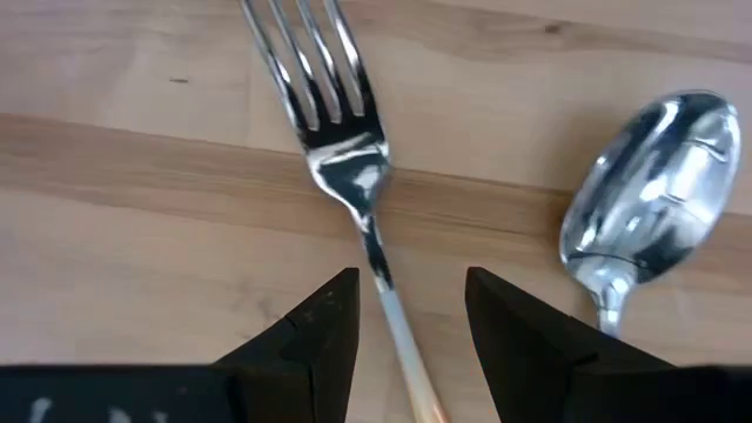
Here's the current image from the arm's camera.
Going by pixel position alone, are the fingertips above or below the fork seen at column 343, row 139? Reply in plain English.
The fingertips appear below the fork seen at column 343, row 139 in the image.
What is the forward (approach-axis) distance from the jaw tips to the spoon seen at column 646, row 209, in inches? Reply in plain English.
The axial distance from the jaws to the spoon seen at column 646, row 209 is 0.5 inches.
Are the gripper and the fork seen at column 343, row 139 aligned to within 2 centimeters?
No
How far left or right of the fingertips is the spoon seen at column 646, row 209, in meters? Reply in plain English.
The side offset from the fingertips to the spoon seen at column 646, row 209 works out to 0.071 meters right.
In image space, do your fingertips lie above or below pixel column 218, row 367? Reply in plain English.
The fingertips appear above pixel column 218, row 367 in the picture.
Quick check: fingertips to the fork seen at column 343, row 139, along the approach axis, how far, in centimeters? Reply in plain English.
Moving straight along its axis, the tool tip reaches the level of the fork seen at column 343, row 139 after 2.7 centimeters.
